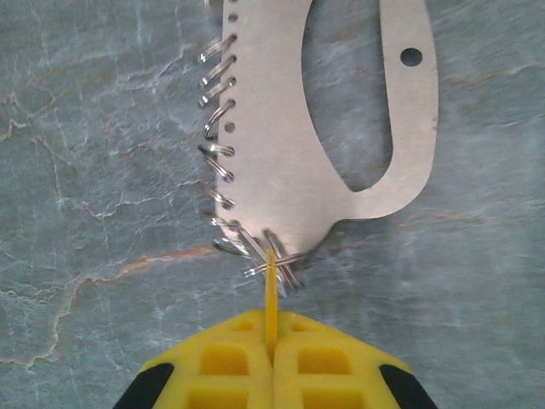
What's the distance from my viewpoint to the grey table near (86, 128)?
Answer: 0.169 metres
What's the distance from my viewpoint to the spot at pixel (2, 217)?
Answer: 0.179 metres
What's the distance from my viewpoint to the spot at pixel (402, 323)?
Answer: 0.133 metres
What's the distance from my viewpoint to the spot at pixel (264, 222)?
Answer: 0.135 metres
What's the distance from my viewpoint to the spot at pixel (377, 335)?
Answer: 0.134 metres
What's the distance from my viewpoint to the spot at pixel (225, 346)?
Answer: 0.071 metres
